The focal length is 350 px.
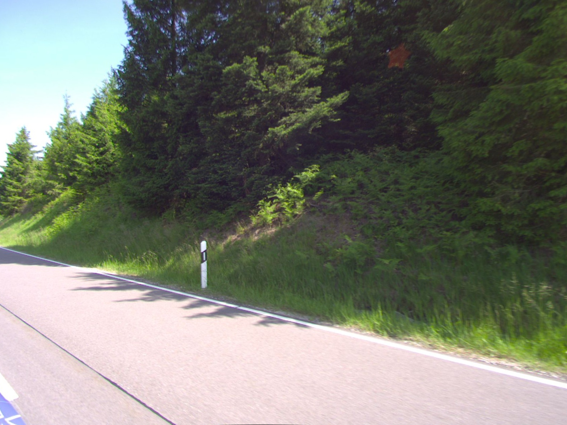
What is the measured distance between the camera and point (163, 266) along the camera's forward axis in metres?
11.8

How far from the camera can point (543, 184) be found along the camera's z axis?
6.60 meters

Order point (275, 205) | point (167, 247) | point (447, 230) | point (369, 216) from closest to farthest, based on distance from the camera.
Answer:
point (447, 230) → point (369, 216) → point (275, 205) → point (167, 247)

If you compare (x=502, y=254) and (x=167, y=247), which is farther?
(x=167, y=247)

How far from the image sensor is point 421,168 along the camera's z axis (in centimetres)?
969

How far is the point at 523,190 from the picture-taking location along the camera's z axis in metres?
6.55

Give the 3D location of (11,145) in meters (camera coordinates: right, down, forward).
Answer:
(-41.84, -9.99, 52.12)

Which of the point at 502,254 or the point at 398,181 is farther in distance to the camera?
the point at 398,181

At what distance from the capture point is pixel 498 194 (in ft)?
22.8

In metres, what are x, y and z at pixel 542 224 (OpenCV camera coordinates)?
(4.85, 0.22, 6.93)

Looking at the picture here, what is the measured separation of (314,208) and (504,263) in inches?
202

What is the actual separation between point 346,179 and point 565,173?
5.45 m

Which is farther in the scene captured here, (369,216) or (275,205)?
(275,205)

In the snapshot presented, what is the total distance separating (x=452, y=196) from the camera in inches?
349

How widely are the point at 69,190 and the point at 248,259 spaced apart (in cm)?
2836

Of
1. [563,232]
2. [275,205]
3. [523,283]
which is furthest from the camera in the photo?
[275,205]

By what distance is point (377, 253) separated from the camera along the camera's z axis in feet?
26.1

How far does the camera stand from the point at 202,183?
13328 mm

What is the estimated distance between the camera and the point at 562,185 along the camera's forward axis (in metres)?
6.62

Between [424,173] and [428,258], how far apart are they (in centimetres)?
332

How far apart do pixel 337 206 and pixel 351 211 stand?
1.37 feet

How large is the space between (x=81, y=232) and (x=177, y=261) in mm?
10057

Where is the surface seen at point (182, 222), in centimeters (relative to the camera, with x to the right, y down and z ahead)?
(-419, 40, 1448)
